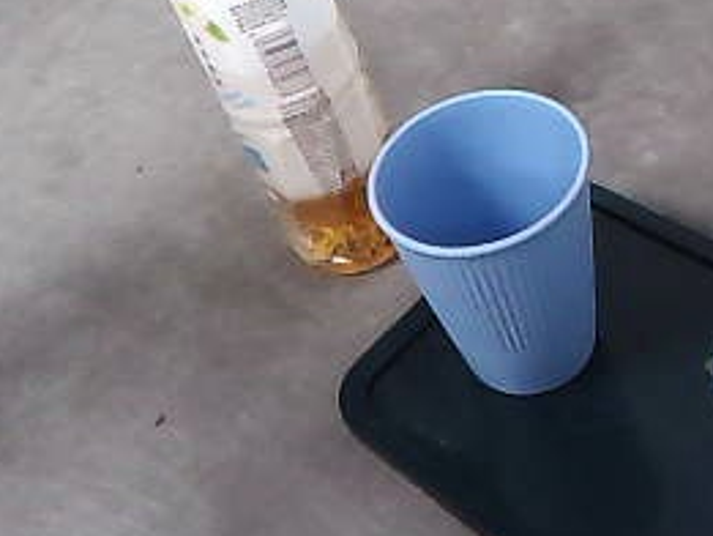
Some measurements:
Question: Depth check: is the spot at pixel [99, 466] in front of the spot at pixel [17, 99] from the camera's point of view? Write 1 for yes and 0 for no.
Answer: 1

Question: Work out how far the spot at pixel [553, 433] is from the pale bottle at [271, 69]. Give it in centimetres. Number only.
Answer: 18

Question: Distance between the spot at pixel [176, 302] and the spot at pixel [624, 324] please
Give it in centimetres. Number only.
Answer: 22

